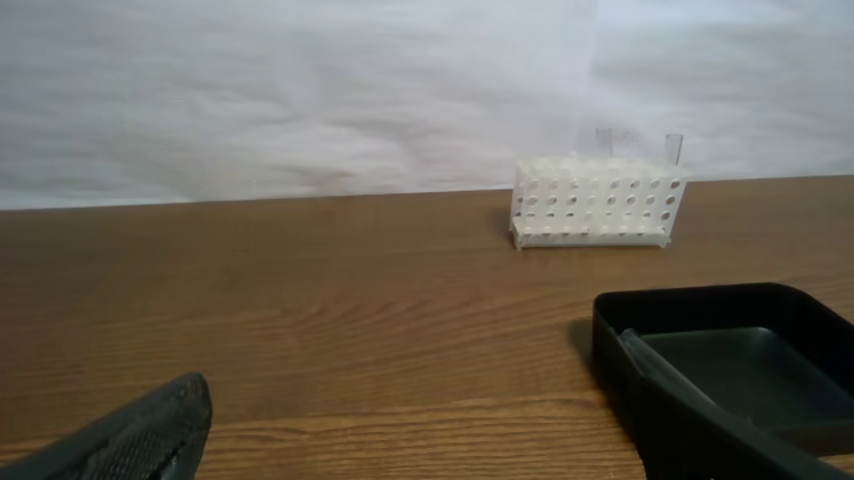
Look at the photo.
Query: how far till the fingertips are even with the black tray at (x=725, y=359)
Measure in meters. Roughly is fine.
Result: Approximately 0.20 m
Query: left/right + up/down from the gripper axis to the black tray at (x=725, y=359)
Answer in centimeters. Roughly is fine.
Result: Right 24 cm, down 16 cm
